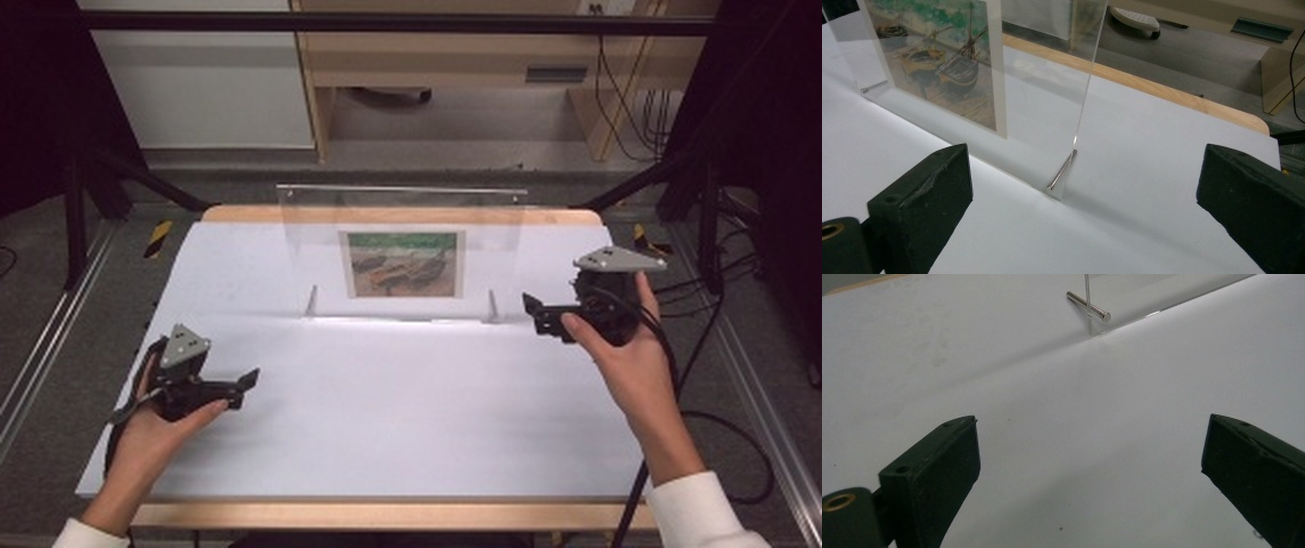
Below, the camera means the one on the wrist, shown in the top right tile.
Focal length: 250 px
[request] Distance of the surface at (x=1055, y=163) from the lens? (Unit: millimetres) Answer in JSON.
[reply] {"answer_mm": 265}
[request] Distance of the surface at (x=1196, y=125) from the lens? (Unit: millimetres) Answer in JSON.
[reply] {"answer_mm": 352}
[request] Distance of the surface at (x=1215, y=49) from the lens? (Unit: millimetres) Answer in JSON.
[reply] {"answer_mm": 1661}
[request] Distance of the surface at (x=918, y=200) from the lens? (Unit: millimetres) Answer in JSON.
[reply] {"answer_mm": 61}
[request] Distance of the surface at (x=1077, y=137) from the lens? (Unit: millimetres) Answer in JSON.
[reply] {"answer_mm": 326}
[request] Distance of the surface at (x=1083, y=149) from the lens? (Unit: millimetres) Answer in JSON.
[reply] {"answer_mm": 314}
